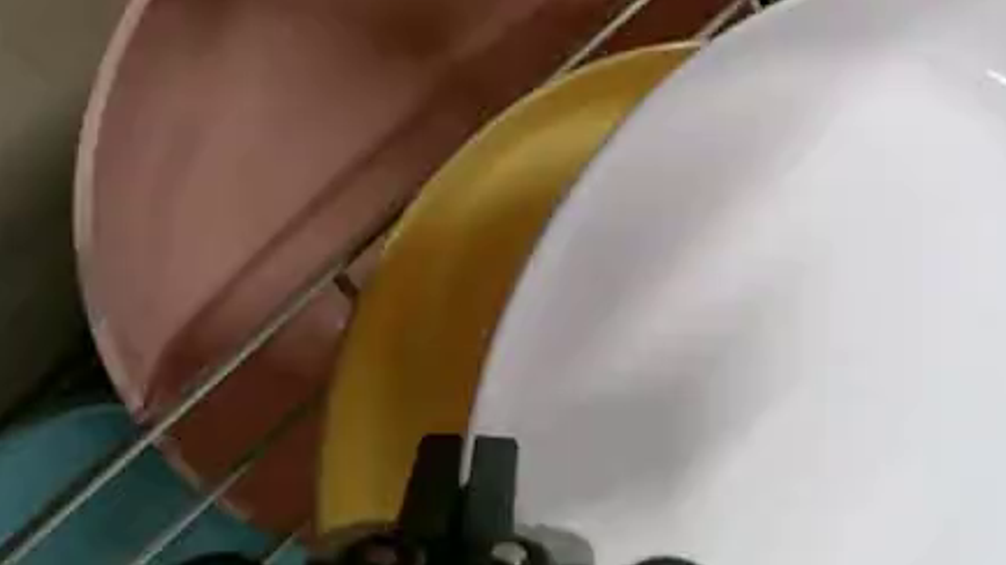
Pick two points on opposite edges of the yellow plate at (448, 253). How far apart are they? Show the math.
Physical size ≈ 10.7 cm
Edges: (316, 514), (591, 63)
Size in the image = √((591 − 316)² + (514 − 63)²) = 528 px
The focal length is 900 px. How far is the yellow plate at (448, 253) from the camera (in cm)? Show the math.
Depth = focal length × physical size / size in the image = 900 × 10.7 / 528 = 18.2 cm
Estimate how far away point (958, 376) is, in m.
0.203
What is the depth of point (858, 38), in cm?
17.1
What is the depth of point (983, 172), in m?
0.197
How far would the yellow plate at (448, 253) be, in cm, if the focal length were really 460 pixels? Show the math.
Depth = focal length × physical size / size in the image = 460 × 10.7 / 528 = 9.3 cm
